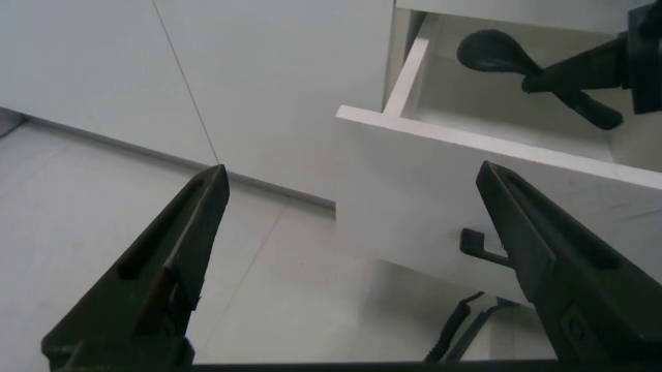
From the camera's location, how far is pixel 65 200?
0.992 meters

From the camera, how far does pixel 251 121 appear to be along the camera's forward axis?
0.706 meters

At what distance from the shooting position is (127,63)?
2.314 ft

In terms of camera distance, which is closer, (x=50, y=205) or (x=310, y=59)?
(x=310, y=59)

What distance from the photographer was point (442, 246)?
376mm

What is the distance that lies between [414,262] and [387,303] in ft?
1.329

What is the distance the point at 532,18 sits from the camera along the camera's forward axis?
39.3cm

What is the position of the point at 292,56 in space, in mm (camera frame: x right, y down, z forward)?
(-59, -219, 550)

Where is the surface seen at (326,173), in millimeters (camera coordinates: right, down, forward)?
(-5, -38, 742)

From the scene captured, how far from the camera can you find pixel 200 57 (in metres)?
0.620

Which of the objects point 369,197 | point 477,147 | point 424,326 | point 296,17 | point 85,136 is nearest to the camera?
point 477,147

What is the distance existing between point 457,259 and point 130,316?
14.57 inches

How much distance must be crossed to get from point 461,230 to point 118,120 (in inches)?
35.88

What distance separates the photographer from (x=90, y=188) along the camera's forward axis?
1.014m

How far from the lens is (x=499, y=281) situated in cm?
38.7

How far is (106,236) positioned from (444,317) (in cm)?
89.9

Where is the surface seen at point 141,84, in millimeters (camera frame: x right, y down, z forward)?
(-413, -235, 742)

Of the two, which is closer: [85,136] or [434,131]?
[434,131]

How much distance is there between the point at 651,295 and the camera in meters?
0.071

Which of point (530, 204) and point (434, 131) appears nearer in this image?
point (530, 204)

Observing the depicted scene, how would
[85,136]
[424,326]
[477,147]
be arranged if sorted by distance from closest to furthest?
[477,147], [424,326], [85,136]

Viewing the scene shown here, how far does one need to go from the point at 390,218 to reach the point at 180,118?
621 millimetres

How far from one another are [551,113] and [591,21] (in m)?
0.178
